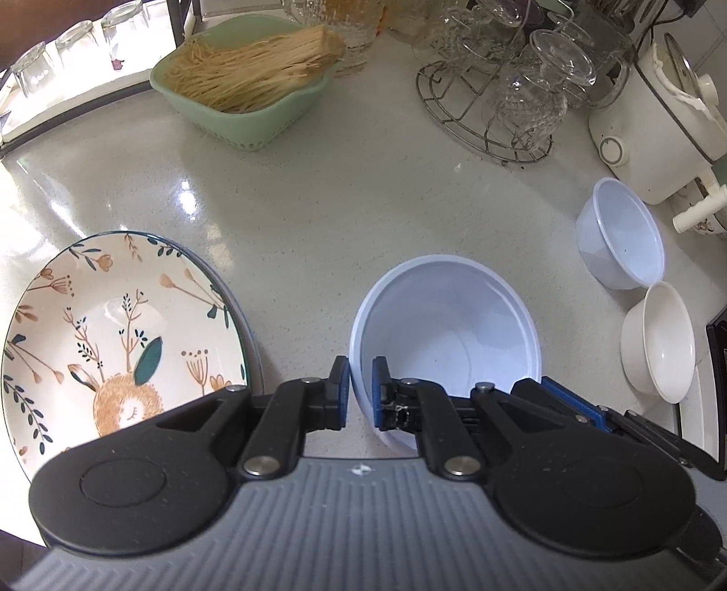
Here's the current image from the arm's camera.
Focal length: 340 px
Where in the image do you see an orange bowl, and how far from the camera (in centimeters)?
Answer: I don't see any orange bowl in this image.
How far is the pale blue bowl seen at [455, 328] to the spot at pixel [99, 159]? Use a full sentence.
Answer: The vector from the pale blue bowl seen at [455, 328] to the spot at pixel [99, 159] has a length of 33.9 centimetres.
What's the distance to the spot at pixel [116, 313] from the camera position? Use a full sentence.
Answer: The distance from the camera to the spot at pixel [116, 313] comes out to 17.1 centimetres.
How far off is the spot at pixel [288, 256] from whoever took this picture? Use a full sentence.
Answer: In this image, the depth of the spot at pixel [288, 256] is roughly 23.3 centimetres.
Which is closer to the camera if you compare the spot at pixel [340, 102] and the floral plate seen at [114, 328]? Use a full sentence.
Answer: From the camera's viewpoint, the closer of the spot at pixel [340, 102] and the floral plate seen at [114, 328] is the floral plate seen at [114, 328].
